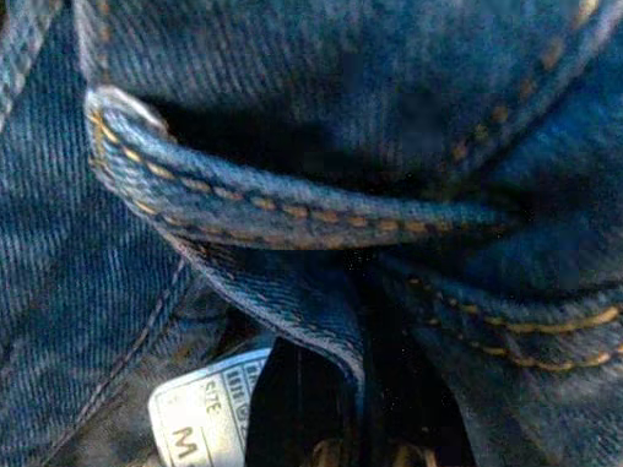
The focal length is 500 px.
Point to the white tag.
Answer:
(199,433)

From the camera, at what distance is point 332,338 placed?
0.068m

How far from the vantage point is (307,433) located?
66 millimetres

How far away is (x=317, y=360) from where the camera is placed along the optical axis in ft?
0.228

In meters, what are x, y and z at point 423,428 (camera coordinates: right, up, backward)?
(0.014, -0.025, -0.066)

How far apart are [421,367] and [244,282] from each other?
27mm

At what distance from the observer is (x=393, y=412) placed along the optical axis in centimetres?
6.6

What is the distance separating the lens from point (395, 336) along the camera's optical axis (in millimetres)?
70

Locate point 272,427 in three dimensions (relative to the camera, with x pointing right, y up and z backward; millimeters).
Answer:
(-5, -26, -66)

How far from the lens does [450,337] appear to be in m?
0.077

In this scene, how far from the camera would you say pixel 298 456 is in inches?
2.48

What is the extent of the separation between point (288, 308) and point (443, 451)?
0.027 meters

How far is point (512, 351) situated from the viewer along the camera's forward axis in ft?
0.233

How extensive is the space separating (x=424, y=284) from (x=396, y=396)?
1.8 cm
